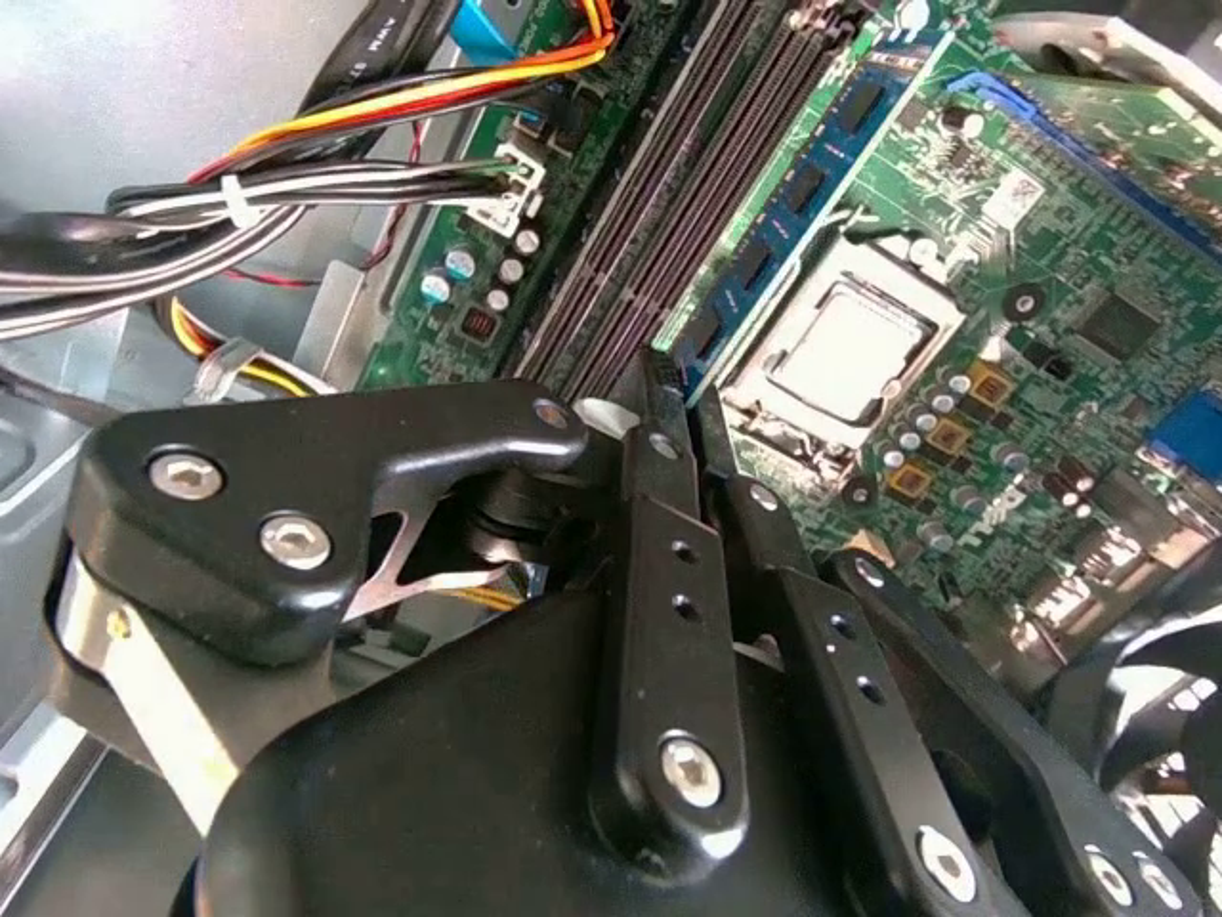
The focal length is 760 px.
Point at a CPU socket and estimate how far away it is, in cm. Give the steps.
Location: (863, 325)
Opposite edges: (788, 425), (910, 263)
Size in the image = sqrt((910 - 788)^2 + (425 - 263)^2) = 203 px
True size ≈ 5.6 cm
Distance = focal length * true size / size in the image = 760 * 5.6 / 203 = 21.0 cm
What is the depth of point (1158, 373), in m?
0.23
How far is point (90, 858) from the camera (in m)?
0.19
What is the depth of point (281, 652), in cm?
7.1
